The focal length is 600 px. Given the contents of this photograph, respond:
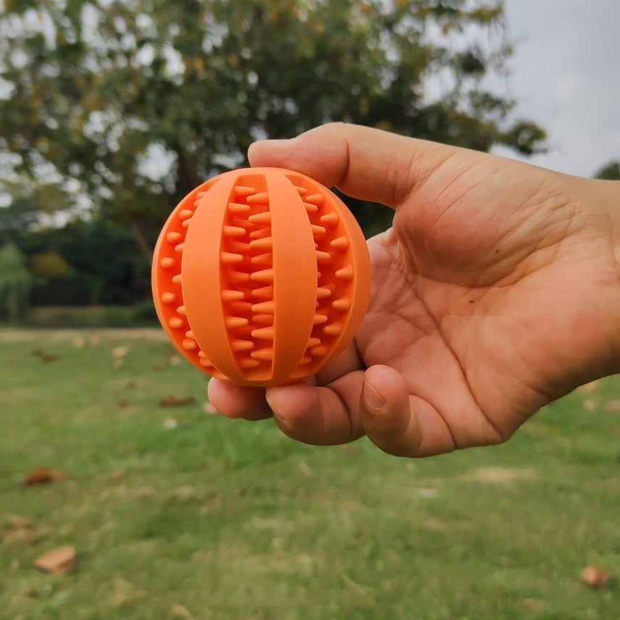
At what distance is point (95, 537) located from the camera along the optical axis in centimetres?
206

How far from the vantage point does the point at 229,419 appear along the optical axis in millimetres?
3224

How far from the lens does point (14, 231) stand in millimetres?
16048

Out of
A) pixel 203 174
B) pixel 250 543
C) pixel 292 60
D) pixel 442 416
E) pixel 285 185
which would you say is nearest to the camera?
pixel 285 185

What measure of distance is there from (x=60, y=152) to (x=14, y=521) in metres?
5.08

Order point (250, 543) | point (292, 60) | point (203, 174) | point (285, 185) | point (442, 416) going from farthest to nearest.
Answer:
point (203, 174) → point (292, 60) → point (250, 543) → point (442, 416) → point (285, 185)

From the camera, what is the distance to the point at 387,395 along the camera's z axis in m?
1.35

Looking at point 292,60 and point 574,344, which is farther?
point 292,60

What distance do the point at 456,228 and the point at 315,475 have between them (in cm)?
131

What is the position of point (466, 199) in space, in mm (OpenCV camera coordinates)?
(432, -304, 1678)

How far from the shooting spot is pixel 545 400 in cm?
164

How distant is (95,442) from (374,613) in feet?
5.73

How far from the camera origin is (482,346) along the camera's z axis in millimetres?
1703

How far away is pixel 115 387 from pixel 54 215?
5.53 meters

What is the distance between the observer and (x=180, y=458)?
2.69 meters

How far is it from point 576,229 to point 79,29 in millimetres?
5279

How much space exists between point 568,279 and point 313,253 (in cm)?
72

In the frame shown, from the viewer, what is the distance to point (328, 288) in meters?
1.34

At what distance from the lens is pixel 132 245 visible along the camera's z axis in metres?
17.0

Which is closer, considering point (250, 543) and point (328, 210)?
point (328, 210)

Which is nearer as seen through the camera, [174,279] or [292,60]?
[174,279]

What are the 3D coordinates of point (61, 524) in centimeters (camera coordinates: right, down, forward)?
(-90, 77, 215)

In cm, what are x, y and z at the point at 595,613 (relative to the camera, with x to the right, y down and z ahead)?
(79, 84, 167)
